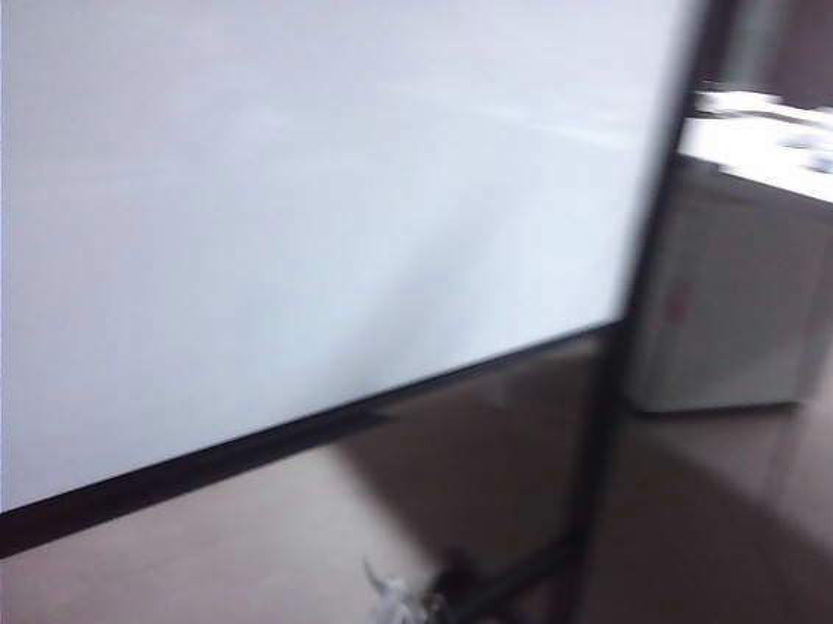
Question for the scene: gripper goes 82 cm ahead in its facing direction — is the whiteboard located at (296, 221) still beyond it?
no
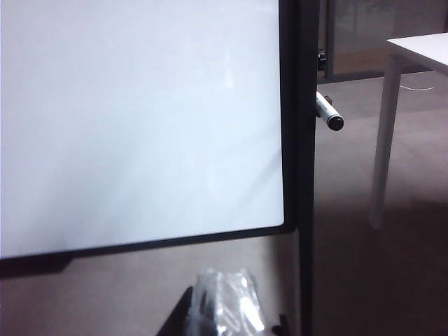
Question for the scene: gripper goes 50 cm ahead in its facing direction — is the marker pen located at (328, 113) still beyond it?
no
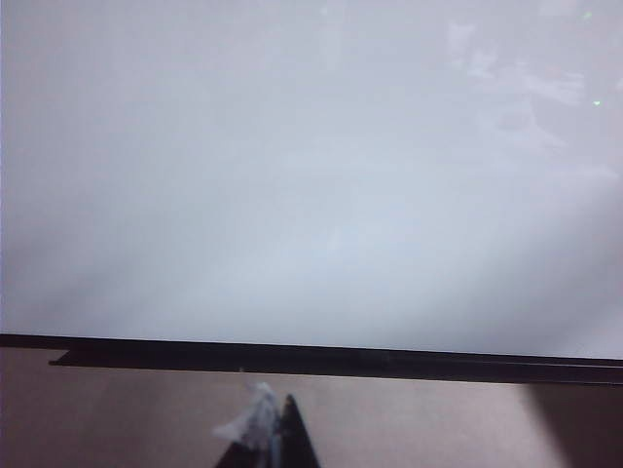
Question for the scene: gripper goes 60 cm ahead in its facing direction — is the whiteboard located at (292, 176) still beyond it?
no
